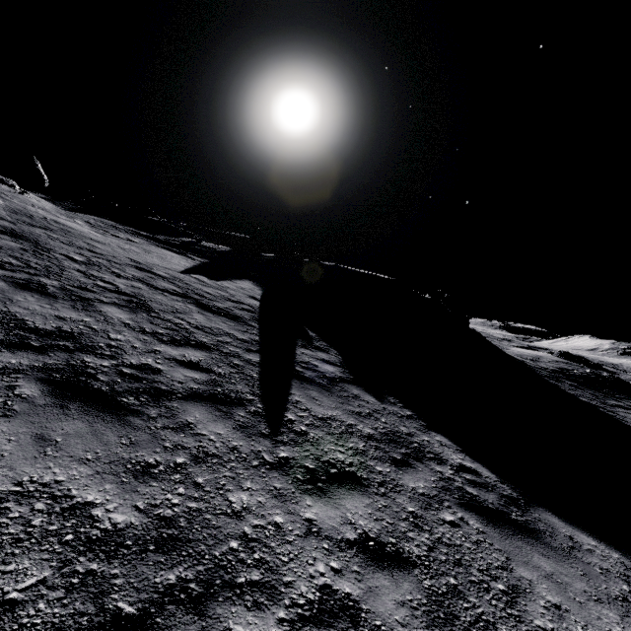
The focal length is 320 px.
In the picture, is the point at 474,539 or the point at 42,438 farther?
the point at 474,539

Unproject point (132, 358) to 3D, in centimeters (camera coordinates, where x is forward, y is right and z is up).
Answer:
(527, -305, -72)

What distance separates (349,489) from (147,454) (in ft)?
8.01

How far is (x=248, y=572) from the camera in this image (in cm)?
258

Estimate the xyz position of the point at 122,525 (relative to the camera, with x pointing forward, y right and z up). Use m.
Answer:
(2.59, -1.58, -1.72)

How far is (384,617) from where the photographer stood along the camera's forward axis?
2617 millimetres

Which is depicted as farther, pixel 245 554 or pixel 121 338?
pixel 121 338

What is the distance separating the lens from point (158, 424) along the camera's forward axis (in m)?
3.92

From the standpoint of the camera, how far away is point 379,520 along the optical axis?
145 inches

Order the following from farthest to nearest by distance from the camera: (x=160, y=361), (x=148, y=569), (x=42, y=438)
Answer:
(x=160, y=361)
(x=42, y=438)
(x=148, y=569)

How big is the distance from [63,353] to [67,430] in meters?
1.87

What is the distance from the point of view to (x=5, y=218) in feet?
39.5

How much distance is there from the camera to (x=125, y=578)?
88.3 inches

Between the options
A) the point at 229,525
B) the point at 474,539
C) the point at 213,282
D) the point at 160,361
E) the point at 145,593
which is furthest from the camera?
the point at 213,282

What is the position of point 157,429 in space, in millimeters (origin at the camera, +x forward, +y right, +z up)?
(3830, -1921, -1382)

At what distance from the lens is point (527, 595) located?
339 centimetres

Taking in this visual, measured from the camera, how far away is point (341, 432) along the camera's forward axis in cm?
539

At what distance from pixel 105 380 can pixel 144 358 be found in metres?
1.01

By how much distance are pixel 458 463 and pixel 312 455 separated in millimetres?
3109

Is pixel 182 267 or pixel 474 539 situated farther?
pixel 182 267

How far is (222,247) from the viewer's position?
31578 mm

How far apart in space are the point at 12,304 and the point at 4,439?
384 cm

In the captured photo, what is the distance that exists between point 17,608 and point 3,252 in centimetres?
950
